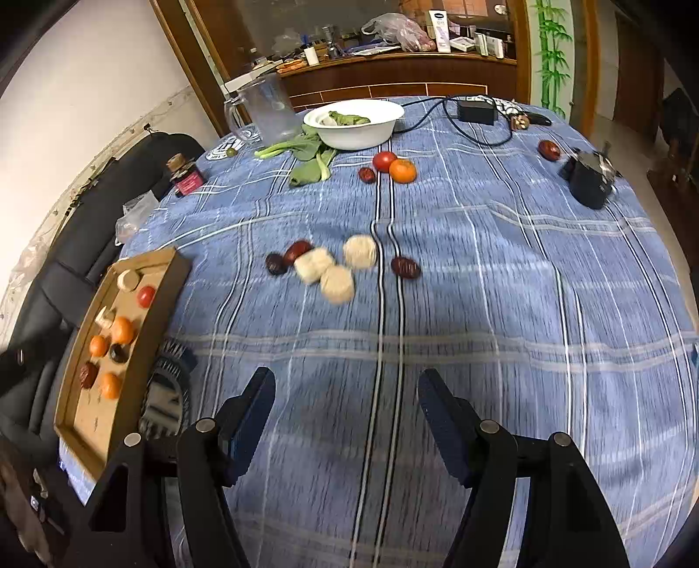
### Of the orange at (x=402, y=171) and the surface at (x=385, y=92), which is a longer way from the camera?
surface at (x=385, y=92)

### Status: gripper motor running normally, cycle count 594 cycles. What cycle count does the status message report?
The status message reports 594 cycles.

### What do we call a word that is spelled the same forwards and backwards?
A word spelled the same forwards and backwards is called a palindrome.

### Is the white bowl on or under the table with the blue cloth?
On

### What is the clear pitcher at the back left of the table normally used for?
It is normally used for holding and pouring drinks such as water.

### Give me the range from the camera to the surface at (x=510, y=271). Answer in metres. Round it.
0.19

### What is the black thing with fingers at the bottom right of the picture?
A robot gripper

